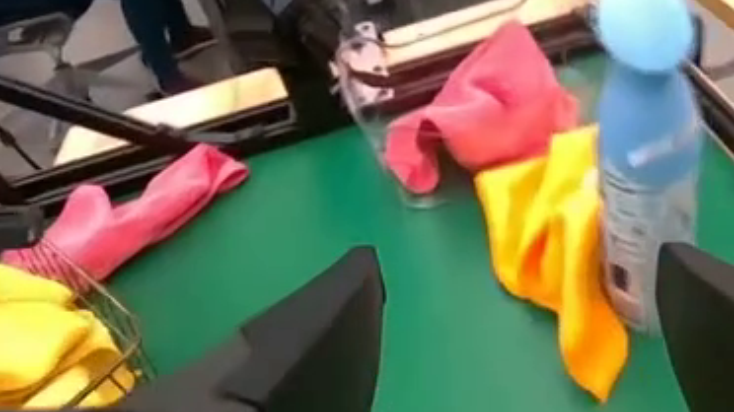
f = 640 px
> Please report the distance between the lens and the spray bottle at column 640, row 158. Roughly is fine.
Estimated at 0.34 metres.
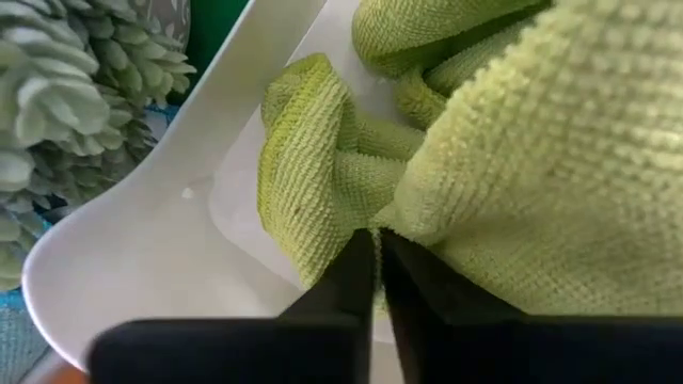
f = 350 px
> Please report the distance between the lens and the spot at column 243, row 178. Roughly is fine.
Estimated at 0.15 metres.
